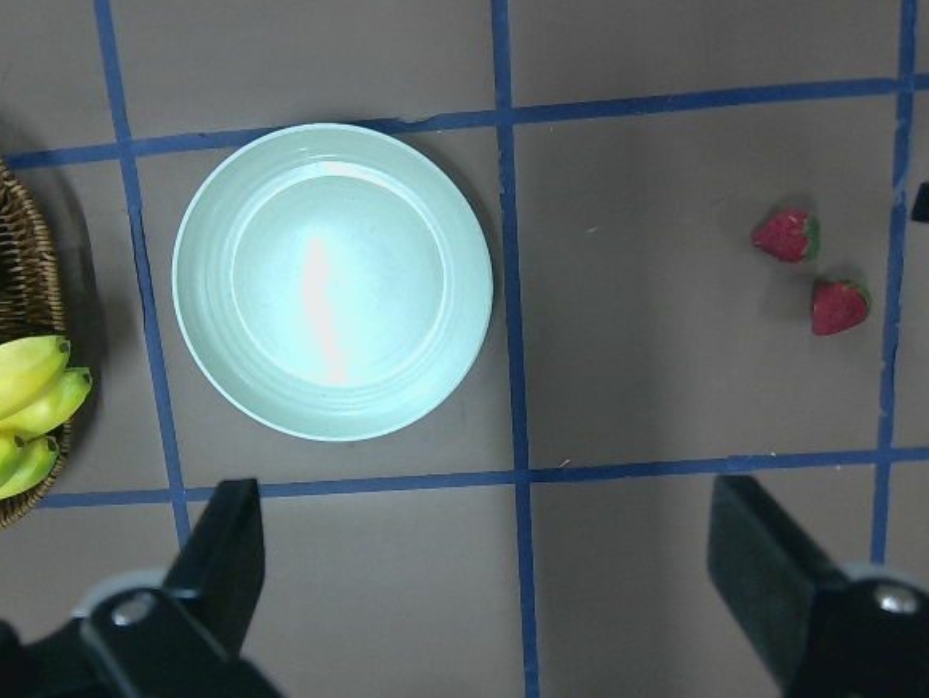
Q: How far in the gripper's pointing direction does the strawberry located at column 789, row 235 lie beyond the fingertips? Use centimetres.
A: 29.6 cm.
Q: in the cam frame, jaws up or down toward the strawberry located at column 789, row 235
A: Up.
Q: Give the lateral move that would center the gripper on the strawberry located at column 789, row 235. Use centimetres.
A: 19.3 cm right.
